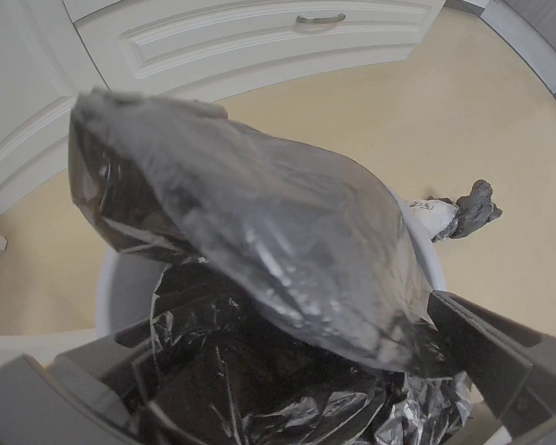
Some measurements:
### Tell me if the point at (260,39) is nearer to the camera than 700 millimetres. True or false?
true

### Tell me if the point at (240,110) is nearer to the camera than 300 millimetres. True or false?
false

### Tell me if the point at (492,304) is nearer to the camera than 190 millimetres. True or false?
false

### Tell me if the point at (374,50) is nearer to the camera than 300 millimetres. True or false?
false

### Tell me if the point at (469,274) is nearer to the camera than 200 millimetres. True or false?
false

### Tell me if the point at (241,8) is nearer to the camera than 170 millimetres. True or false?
false

